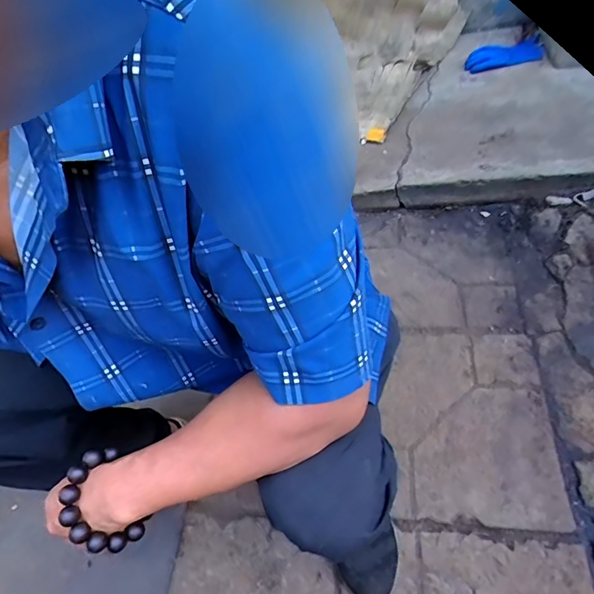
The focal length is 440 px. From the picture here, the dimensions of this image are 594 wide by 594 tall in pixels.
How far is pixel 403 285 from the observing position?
113.3cm

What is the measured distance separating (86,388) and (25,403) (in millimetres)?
177

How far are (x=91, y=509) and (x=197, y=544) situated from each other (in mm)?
523

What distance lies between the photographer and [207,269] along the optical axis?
0.309 m

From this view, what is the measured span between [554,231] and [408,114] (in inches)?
22.85

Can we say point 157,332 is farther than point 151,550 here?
No

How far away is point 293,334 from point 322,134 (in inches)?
8.61

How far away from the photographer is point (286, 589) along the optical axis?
783 mm

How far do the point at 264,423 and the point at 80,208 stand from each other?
212 millimetres

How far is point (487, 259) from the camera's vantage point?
1.135 metres

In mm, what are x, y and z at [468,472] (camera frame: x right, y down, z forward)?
(319, 327, 831)

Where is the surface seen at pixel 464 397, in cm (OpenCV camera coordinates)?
(34.8, 20.8, 92.4)

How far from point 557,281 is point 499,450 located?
463mm

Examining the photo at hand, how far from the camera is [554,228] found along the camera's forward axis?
1168 millimetres

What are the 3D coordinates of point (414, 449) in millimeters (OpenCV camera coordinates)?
(231, 299, 874)

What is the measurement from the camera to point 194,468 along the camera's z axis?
0.381m

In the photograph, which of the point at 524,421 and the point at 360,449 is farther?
the point at 524,421

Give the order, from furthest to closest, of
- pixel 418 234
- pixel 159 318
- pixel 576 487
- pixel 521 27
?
1. pixel 521 27
2. pixel 418 234
3. pixel 576 487
4. pixel 159 318

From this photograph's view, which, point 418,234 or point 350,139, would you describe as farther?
point 418,234

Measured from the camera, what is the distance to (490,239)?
1186 millimetres

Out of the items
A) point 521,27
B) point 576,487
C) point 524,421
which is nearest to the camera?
point 576,487

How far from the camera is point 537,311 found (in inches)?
40.27

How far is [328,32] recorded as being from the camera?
1.249 ft
